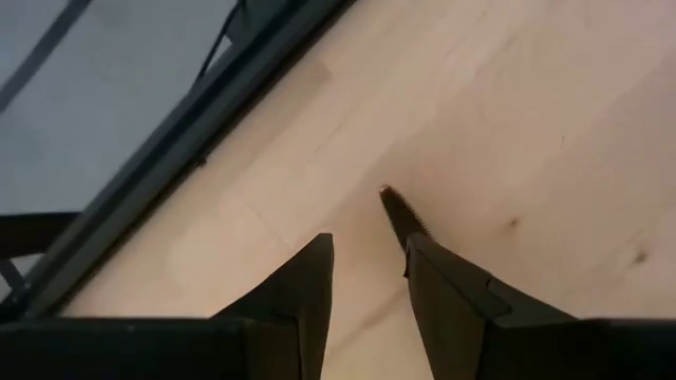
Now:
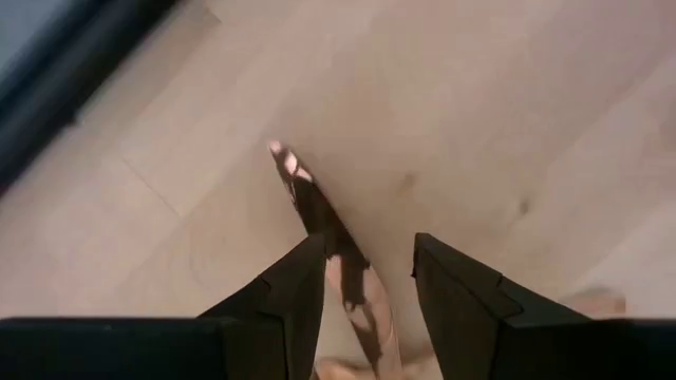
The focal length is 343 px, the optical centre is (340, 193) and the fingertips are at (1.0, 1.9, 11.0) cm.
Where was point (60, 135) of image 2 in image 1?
[194, 172]
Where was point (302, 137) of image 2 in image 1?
[407, 181]
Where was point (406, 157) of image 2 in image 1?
[510, 202]
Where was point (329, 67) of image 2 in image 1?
[433, 117]
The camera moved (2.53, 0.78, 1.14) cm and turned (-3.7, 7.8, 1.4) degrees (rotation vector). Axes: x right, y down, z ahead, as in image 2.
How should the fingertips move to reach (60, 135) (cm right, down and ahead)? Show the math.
Same point in image 1: (194, 172)
Lens distortion: small
Without the rotation = (194, 172) rotated by (3.7, -7.8, -1.4) degrees = (133, 152)
Disparity in x = 133 - 60 = 73 px
Pixels from centre = 133 - 340 = -207 px
Depth = (focal length * move right - pixels from centre * move ahead) / disparity = (343 * 2.53 - (-207) * 1.14) / 73 = (867.79 - (-235.98)) / 73 = 1103.77 / 73 = 15.1 cm
Right of the camera: about -12.5 cm
Down from the camera: about -2.6 cm
From the fingertips = (right, down, depth) - fingertips = (-12.5, -2.6, 15.1) - (1.0, 1.9, 11.0) = (-13.5, -4.5, 4.1) cm
Would the fingertips close on that exact spot? no
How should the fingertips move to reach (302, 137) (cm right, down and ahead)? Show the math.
Same point in image 1: (407, 181)
Lens distortion: small
Without the rotation = (407, 181) rotated by (3.7, -7.8, -1.4) degrees = (359, 158)
Disparity in x = 359 - 302 = 57 px
Pixels from centre = 359 - 340 = 19 px
Depth = (focal length * move right - pixels from centre * move ahead) / disparity = (343 * 2.53 - 19 * 1.14) / 57 = (867.79 - 21.66) / 57 = 846.13 / 57 = 14.8 cm
Right of the camera = (x - centre x) * depth / focal length = (302 - 340) * 14.8 / 343 = -1.6 cm
Down from the camera = (y - centre y) * depth / focal length = (137 - 193) * 14.8 / 343 = -2.4 cm
From the fingertips = (right, down, depth) - fingertips = (-1.6, -2.4, 14.8) - (1.0, 1.9, 11.0) = (-2.6, -4.3, 3.8) cm
Would the fingertips close on that exact spot? no
